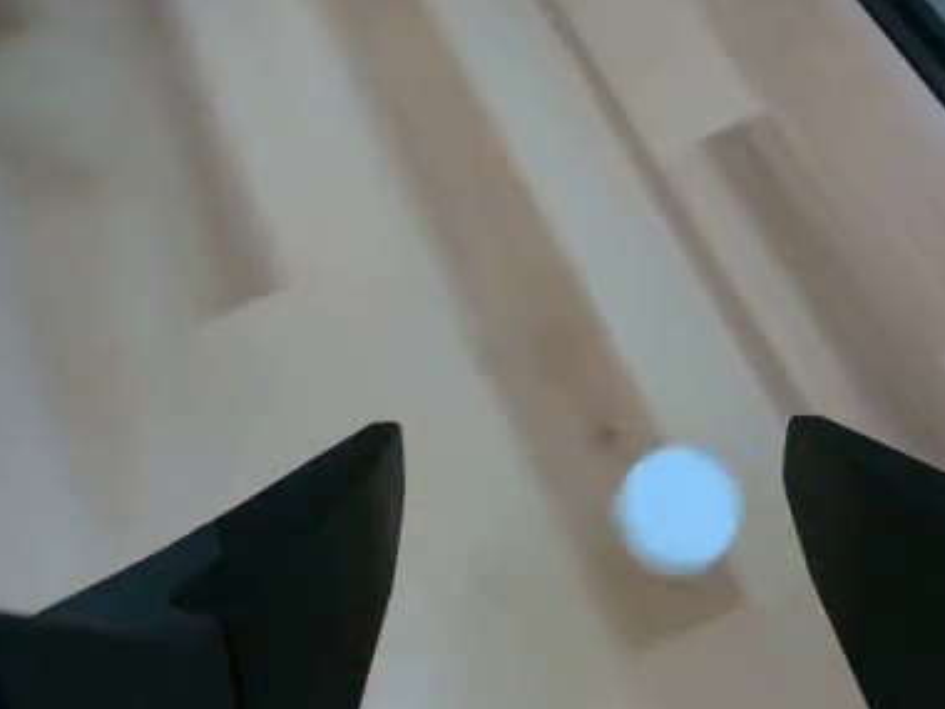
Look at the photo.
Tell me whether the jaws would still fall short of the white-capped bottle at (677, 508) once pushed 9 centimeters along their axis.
No

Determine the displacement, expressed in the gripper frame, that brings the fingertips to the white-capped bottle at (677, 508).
Right: 2.6 centimeters / down: 4.7 centimeters / forward: 5.8 centimeters

